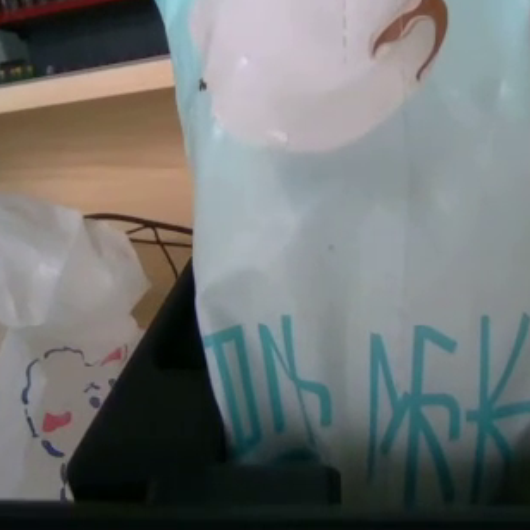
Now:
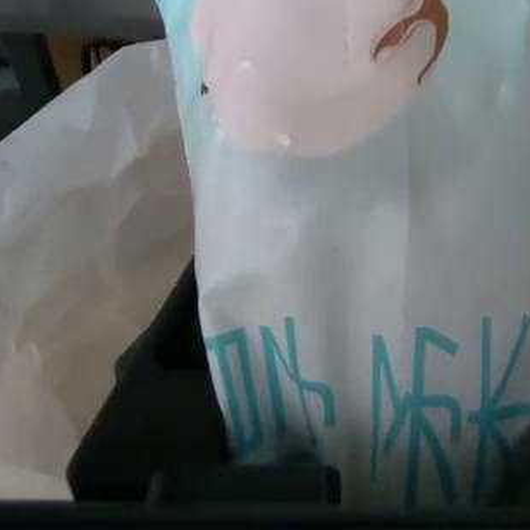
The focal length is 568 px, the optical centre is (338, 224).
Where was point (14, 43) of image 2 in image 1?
out of view
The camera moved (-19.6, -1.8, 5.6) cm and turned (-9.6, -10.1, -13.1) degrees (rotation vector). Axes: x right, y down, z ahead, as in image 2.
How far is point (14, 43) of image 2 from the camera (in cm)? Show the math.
Match in image 1: out of view, so can't triangulate
Estimated depth: about 62.0 cm
